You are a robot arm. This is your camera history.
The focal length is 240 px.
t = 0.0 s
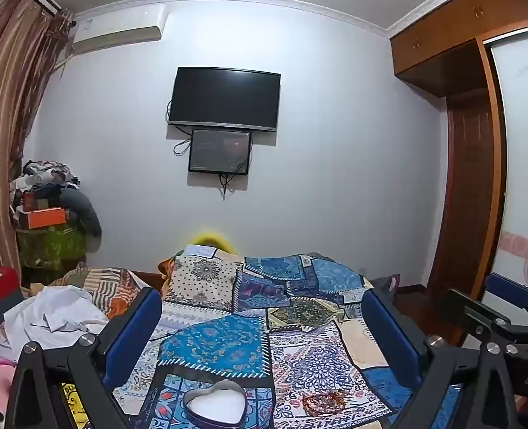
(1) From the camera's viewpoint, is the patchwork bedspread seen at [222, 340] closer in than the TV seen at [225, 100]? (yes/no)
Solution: yes
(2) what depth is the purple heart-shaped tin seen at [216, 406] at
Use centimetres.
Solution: The purple heart-shaped tin seen at [216, 406] sits about 27 cm away.
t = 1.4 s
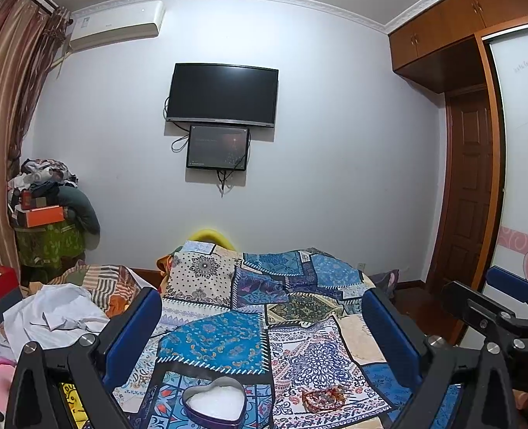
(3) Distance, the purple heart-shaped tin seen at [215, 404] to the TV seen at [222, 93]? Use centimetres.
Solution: That's roughly 161 cm.
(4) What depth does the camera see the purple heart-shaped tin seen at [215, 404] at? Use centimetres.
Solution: Depth: 27 cm.
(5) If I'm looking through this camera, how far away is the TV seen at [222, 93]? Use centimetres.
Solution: Approximately 143 cm.
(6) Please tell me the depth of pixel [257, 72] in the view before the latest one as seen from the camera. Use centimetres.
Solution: Close to 146 cm.
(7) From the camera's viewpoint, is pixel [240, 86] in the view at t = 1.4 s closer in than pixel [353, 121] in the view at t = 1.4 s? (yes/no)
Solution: yes
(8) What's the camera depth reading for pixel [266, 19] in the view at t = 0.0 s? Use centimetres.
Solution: The camera is 145 cm from pixel [266, 19] in the view at t = 0.0 s.
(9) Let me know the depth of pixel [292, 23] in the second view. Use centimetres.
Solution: Somewhere near 147 cm.
